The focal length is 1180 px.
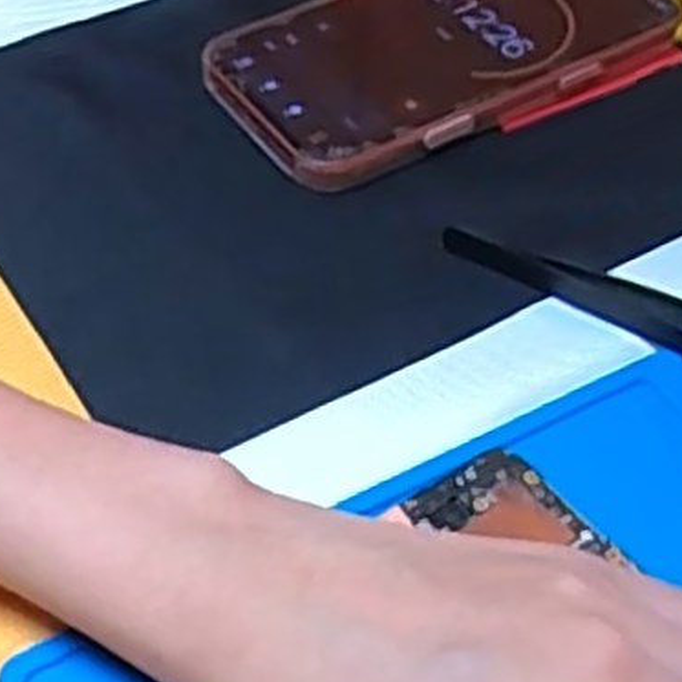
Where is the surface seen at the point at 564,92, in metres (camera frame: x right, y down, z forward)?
(0.077, -0.086, 0.413)

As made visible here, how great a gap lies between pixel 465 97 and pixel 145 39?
0.405 ft

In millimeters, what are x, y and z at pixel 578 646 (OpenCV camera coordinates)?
(41, 53, 210)

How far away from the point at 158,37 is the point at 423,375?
0.18m

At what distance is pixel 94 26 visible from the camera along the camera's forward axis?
0.44 m

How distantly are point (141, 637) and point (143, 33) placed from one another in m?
0.27

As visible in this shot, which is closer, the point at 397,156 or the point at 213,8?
the point at 397,156

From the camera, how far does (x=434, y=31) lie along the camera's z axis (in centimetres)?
42.0

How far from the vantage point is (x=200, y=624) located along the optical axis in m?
0.23

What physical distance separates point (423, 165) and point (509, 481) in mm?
131

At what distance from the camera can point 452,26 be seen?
422 millimetres

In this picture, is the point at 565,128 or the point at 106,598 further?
the point at 565,128

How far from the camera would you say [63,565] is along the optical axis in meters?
0.24

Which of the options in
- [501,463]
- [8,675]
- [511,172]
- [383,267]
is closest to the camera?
[8,675]

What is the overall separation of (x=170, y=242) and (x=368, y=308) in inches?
2.58

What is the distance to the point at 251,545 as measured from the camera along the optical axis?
24.2cm

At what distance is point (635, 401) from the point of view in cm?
32.6

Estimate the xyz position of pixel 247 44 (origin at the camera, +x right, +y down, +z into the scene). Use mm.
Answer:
(-33, -104, 412)

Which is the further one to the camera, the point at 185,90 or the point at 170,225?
the point at 185,90

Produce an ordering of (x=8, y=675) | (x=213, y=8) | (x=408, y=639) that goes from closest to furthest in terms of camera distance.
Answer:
(x=408, y=639), (x=8, y=675), (x=213, y=8)

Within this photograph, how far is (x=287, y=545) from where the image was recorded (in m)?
0.24

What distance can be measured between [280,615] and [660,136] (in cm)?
24.7

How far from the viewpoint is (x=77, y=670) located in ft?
0.86
